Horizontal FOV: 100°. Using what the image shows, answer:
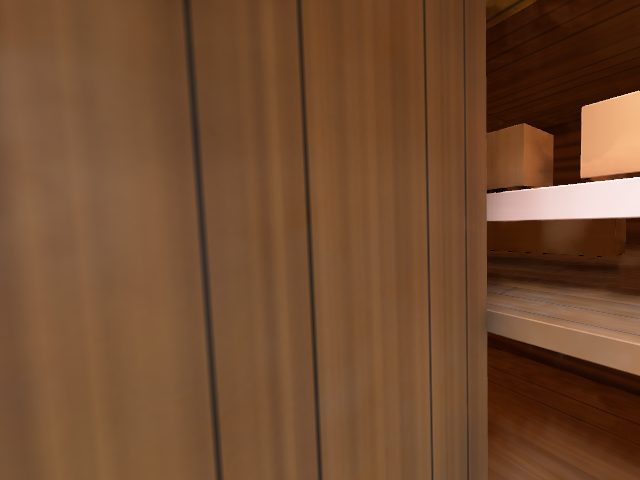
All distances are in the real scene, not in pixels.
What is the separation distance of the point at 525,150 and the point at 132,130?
18.71 inches

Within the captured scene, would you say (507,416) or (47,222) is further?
(507,416)

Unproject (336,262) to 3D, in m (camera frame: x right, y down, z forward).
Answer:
(0.013, 0.017, 0.206)

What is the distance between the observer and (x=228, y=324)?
16.2 centimetres

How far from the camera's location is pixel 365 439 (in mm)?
229

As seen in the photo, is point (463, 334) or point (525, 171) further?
point (525, 171)

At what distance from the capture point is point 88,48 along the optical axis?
0.406 feet

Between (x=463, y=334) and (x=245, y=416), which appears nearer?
(x=245, y=416)

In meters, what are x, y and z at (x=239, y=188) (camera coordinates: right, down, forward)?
(-0.049, -0.031, 0.164)

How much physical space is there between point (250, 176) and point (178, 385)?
126 millimetres

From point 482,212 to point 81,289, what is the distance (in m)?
0.37

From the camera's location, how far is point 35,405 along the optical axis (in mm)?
117

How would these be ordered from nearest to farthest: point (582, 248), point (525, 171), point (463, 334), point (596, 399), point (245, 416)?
point (245, 416)
point (463, 334)
point (525, 171)
point (582, 248)
point (596, 399)

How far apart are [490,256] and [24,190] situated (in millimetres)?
924

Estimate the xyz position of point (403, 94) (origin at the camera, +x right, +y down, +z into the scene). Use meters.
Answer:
(0.075, -0.131, 0.243)

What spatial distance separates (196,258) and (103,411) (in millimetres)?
83

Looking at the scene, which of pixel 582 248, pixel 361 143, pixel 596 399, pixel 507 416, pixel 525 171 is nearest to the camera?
pixel 361 143

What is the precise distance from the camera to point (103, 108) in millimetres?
127

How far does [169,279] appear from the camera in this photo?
0.14 m

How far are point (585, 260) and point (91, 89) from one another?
933 mm

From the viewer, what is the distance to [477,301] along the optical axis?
1.074ft

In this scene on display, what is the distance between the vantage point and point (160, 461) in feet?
0.47

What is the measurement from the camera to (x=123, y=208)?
13.3 cm
